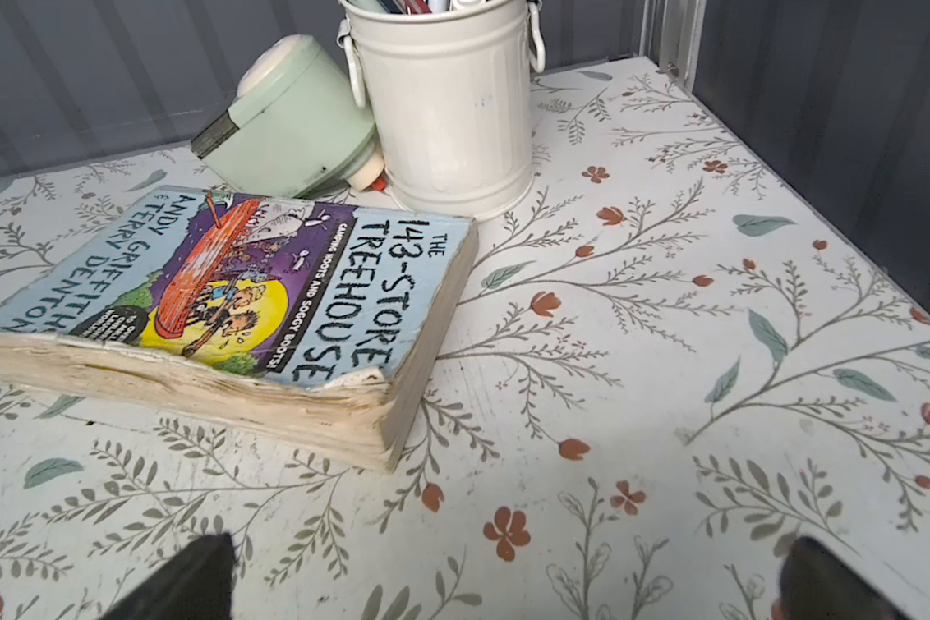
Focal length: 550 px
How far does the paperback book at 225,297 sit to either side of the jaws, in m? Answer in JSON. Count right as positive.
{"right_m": -0.131}

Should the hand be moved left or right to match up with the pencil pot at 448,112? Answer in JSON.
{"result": "left"}

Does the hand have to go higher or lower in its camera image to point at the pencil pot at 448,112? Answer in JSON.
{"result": "up"}

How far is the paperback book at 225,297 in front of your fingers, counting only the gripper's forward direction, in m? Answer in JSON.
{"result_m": 0.153}

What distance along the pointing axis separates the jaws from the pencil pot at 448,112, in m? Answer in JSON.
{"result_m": 0.222}

